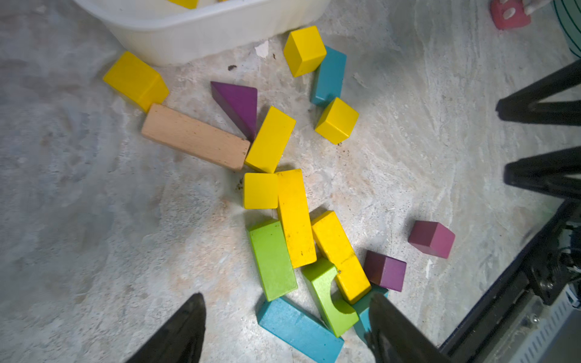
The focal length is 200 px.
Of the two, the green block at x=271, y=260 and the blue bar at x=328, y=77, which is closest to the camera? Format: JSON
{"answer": "green block"}
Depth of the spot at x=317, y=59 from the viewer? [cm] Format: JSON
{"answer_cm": 21.0}
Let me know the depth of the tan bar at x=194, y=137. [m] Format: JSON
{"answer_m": 0.184}
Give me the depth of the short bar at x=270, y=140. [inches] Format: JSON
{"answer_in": 7.9}
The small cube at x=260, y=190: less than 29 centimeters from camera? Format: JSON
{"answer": true}
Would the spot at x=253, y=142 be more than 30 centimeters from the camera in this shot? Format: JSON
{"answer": false}
